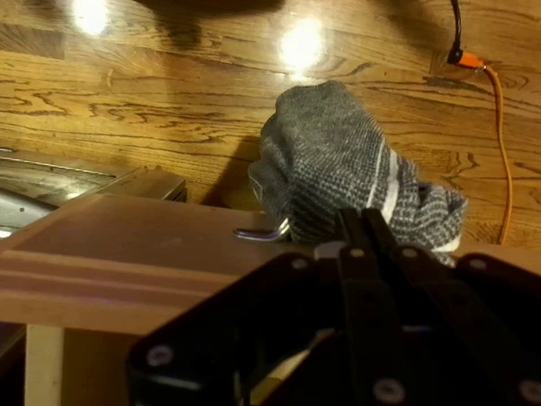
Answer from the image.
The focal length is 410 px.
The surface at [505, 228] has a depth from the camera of 108.2 centimetres.
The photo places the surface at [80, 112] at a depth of 99.3 centimetres.
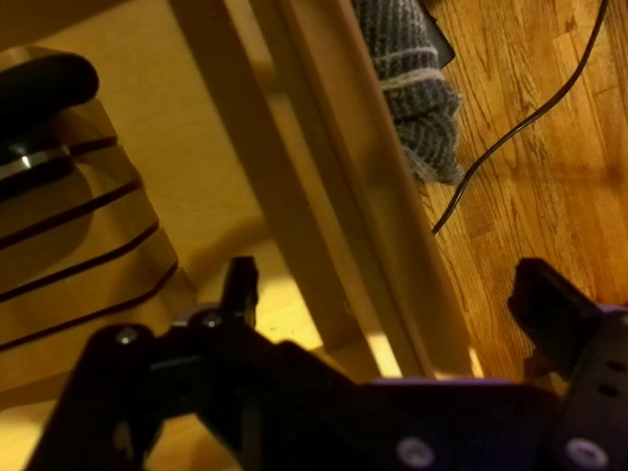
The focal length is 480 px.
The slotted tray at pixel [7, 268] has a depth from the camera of 20.2 centimetres.
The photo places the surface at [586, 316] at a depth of 12.7 centimetres.
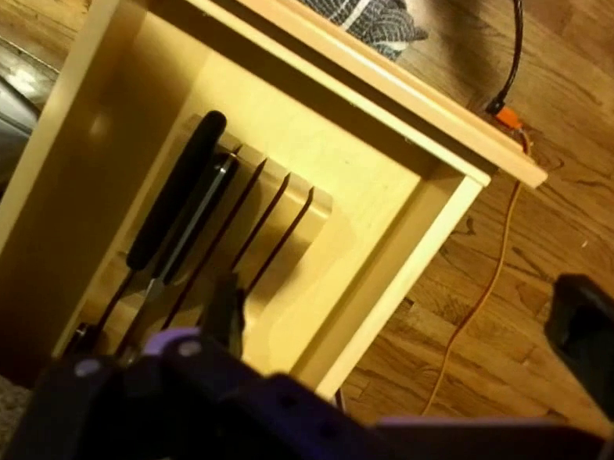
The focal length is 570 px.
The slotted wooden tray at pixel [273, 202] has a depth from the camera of 44.0 centimetres.
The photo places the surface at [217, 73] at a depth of 45.7 centimetres.
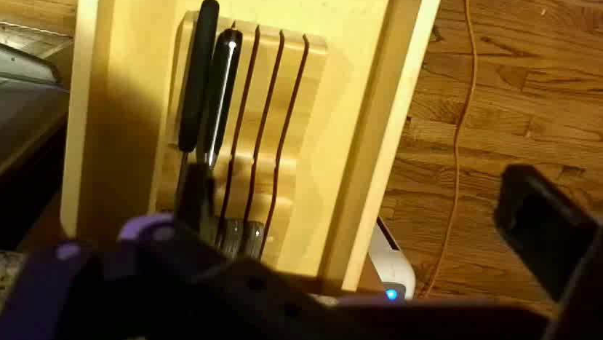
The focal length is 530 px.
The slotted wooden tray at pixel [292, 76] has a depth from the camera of 48.5 centimetres.
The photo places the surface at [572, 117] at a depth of 145.6 centimetres.
